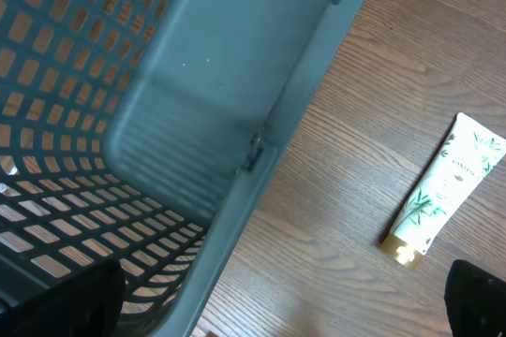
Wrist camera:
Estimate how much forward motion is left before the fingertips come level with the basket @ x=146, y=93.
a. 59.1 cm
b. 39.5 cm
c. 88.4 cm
b
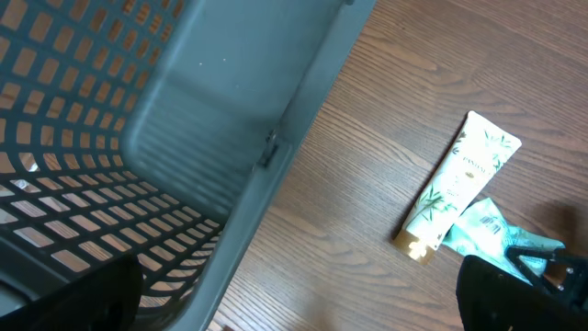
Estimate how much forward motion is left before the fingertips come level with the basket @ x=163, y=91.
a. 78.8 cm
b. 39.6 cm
b
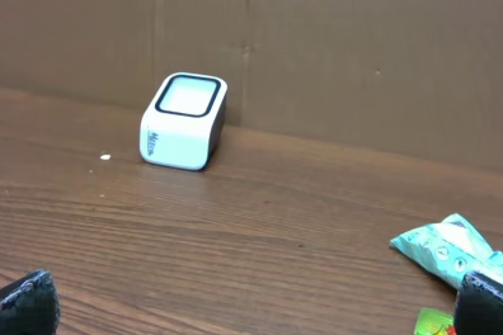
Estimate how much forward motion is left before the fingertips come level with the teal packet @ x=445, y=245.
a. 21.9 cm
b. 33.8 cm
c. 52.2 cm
a
